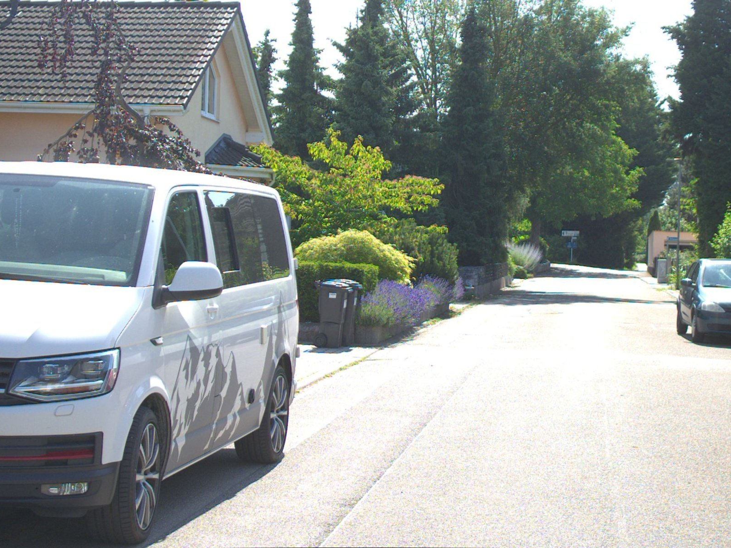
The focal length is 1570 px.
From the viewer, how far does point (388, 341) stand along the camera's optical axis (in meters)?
23.4

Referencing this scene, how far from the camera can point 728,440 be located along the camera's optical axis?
12.2 metres

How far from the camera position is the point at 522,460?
35.3 feet

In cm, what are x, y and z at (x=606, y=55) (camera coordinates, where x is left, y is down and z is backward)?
(-786, -708, -5120)

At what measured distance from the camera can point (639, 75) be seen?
174ft

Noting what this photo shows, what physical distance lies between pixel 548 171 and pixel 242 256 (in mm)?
44794

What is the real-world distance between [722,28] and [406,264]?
93.8 ft

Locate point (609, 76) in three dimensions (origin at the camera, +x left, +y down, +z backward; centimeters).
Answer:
(-811, -654, -5211)

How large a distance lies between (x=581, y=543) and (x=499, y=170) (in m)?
40.7

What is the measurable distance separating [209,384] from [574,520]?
2104 millimetres

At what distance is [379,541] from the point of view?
25.3 feet

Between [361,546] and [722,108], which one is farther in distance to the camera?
[722,108]

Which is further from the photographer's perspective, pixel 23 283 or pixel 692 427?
pixel 692 427

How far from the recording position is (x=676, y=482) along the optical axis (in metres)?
9.89

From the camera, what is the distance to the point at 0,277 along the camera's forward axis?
24.6 ft

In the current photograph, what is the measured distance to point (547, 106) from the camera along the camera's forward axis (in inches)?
2032

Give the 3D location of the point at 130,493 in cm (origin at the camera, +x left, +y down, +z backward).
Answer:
(111, 103, -739)

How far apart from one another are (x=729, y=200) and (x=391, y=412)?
39.0 meters

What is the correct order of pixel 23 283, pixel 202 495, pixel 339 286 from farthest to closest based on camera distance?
pixel 339 286, pixel 202 495, pixel 23 283

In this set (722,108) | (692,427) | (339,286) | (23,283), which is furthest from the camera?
(722,108)

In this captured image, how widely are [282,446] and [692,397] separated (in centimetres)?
666

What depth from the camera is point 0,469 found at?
698 cm

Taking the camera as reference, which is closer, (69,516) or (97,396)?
(97,396)
